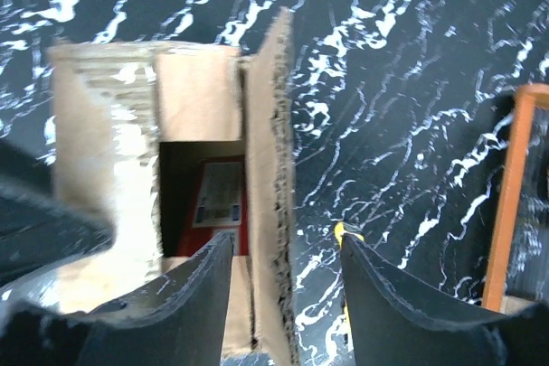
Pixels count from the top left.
### Operator question: is the red pack at (210,214) on the right of the gripper? Return a boolean.
False

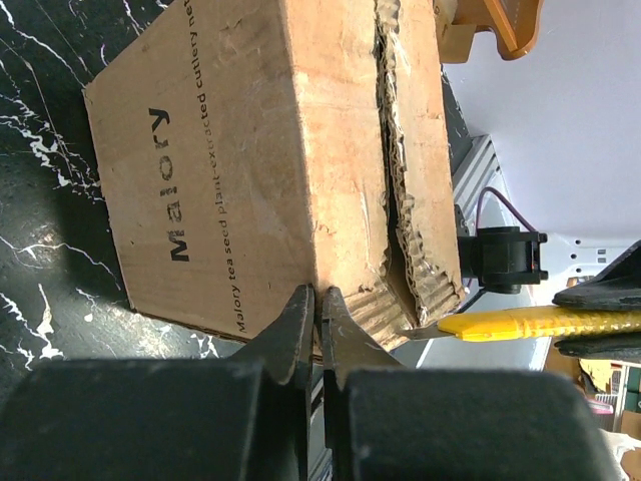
### Operator question: is the box at (251,150) on the right of the gripper? Return a boolean.
False

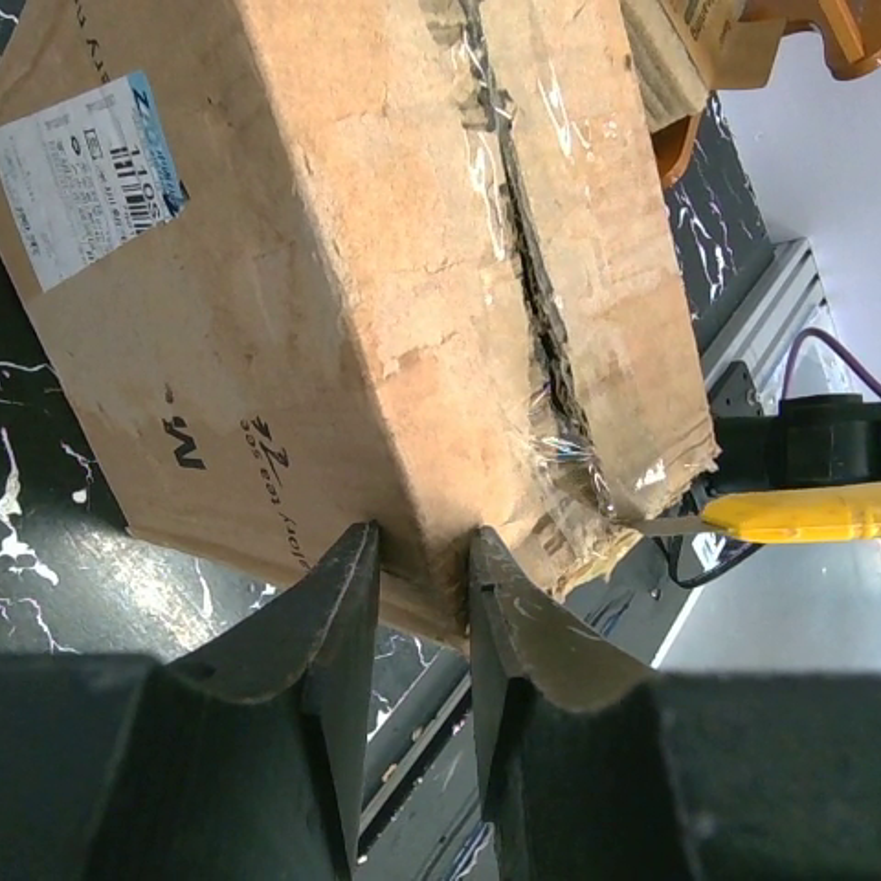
### Operator question: is the white label on the right of the gripper? Return a boolean.
False

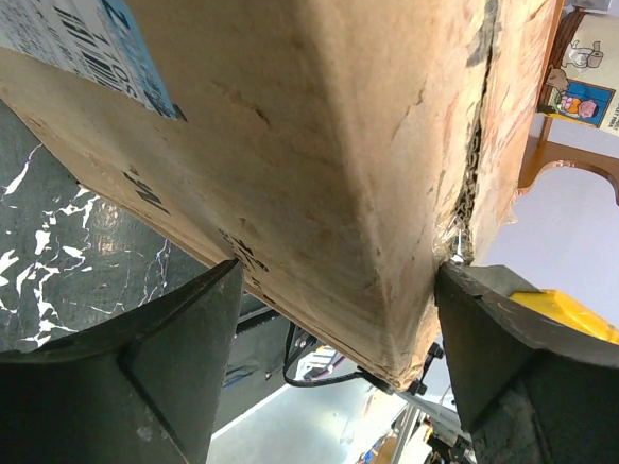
### Operator question: is the shipping label at (74,29) on the right of the gripper? Return a boolean.
False

